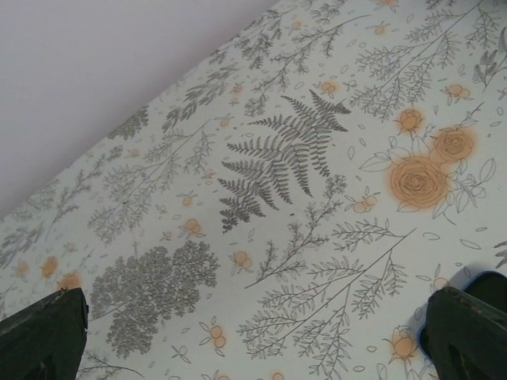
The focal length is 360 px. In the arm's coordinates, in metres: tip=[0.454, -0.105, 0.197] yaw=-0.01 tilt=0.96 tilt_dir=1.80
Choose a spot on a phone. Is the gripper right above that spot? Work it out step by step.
Phone: at (489, 287)
Where the gripper would land: (343, 344)
Error right in the image ≈ 0.096 m
Error up in the image ≈ 0.030 m
Image right, in the arm's axes = (cos(yaw), sin(yaw)) = (cos(-0.01), sin(-0.01)) = (1.000, -0.010)
Image up, in the arm's axes = (-sin(yaw), cos(yaw)) = (0.010, 1.000)
Move = error right · image right + error up · image up = 0.096 · (1.000, -0.010) + 0.030 · (0.010, 1.000) = (0.096, 0.029) m
New position = tip + move = (0.454, -0.105) + (0.096, 0.029) = (0.550, -0.076) m
Distance to move = √(0.096² + 0.029²) = 0.100 m
Lined up (within 0.02 m)? 0.100 ≥ 0.02, so no
